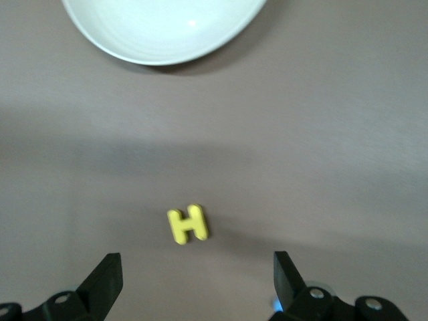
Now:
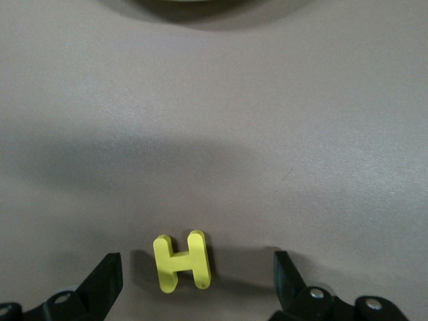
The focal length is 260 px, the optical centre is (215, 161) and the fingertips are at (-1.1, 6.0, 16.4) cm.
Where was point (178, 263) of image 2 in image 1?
[185, 225]
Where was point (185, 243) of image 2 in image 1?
[189, 212]
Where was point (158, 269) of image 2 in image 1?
[172, 230]
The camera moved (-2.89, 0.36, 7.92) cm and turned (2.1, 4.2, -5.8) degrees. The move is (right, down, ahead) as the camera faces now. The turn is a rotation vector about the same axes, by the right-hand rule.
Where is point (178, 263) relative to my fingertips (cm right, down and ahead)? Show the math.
Match in image 1: (185, 225)
Lens distortion: small
With the camera's turn undone = (185, 225) rotated by (-2.1, -4.2, 5.8) degrees = (158, 232)
Parallax in y = 232 - 263 = -31 px
Pixels from centre = 232 - 161 = 71 px
Depth = (focal length * move down - pixels from centre * move ahead) / parallax = (260 * 0.36 - 71 * 7.92) / (-31) = (93.6 - 562.32) / (-31) = -468.72 / (-31) = 15.1 cm
Right of the camera = (x - centre x) * depth / focal length = (178 - 215) * 15.1 / 260 = -2.1 cm
Down from the camera = (y - centre y) * depth / focal length = (263 - 161) * 15.1 / 260 = 5.9 cm
Offset = (right, down, depth) - fingertips = (-2.1, 5.9, 15.1) - (-1.1, 6.0, 16.4) = (-1.0, -0.1, -1.3) cm
Between the fingers? yes
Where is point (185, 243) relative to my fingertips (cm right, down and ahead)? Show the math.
Match in image 1: (189, 212)
Lens distortion: small
With the camera's turn undone = (189, 212) rotated by (-2.1, -4.2, 5.8) degrees = (164, 219)
Parallax in y = 219 - 243 = -24 px
Pixels from centre = 219 - 161 = 58 px
Depth = (focal length * move down - pixels from centre * move ahead) / parallax = (260 * 0.36 - 58 * 7.92) / (-24) = (93.6 - 459.36) / (-24) = -365.76 / (-24) = 15.2 cm
Right of the camera = (x - centre x) * depth / focal length = (185 - 215) * 15.2 / 260 = -1.8 cm
Down from the camera = (y - centre y) * depth / focal length = (243 - 161) * 15.2 / 260 = 4.8 cm
Offset = (right, down, depth) - fingertips = (-1.8, 4.8, 15.2) - (-1.1, 6.0, 16.4) = (-0.7, -1.2, -1.2) cm
Between the fingers? maybe
